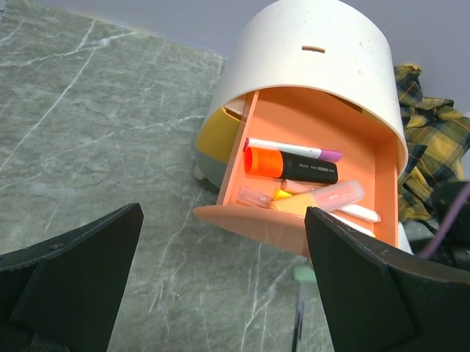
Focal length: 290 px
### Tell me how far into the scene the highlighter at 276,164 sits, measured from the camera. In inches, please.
10.4 in from the camera.

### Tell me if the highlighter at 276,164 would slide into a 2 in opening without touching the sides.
Yes.

